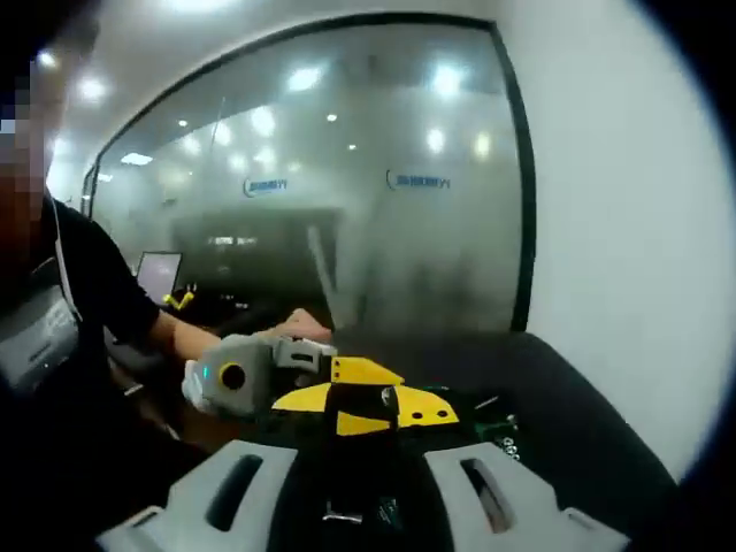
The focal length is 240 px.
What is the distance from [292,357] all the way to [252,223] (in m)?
0.939

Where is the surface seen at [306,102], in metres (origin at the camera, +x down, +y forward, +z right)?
(-0.765, 0.859, -0.260)

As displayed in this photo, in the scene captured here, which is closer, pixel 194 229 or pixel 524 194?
pixel 524 194

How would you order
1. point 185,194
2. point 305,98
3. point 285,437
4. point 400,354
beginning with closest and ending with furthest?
point 285,437, point 400,354, point 305,98, point 185,194

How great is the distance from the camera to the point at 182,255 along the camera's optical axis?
750 millimetres

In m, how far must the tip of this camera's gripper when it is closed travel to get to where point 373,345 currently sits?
0.510

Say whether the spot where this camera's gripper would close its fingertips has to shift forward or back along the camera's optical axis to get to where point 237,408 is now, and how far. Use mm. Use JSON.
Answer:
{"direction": "forward", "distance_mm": 35}

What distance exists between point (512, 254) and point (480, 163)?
1.196 ft

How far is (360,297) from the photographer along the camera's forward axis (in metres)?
0.945

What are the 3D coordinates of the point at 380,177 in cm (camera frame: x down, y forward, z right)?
(-36.5, 85.5, 5.5)

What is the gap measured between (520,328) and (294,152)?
1.160 metres

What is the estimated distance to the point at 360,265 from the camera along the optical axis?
92.3cm

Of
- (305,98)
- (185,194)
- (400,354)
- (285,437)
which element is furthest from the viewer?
(185,194)

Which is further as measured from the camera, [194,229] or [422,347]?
[194,229]

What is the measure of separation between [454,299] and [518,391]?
51.9cm

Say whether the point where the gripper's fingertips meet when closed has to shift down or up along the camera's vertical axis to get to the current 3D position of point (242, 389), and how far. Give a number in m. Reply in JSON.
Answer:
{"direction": "down", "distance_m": 0.040}

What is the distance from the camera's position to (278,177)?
929 mm

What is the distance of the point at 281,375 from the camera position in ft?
0.682

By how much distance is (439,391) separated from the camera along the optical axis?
37.6cm

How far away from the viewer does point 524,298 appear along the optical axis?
78.1cm

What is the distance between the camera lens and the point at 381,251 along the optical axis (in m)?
0.898

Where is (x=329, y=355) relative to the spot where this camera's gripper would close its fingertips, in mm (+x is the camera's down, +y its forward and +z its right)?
(11, 63, -41)

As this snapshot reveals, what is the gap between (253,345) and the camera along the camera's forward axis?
0.191m

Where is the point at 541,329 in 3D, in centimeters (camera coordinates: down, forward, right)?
(18.5, 66.2, 60.3)

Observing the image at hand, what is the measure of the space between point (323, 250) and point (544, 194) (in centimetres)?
86.1

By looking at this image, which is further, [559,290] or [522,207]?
[522,207]

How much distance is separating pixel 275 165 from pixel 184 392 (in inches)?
38.82
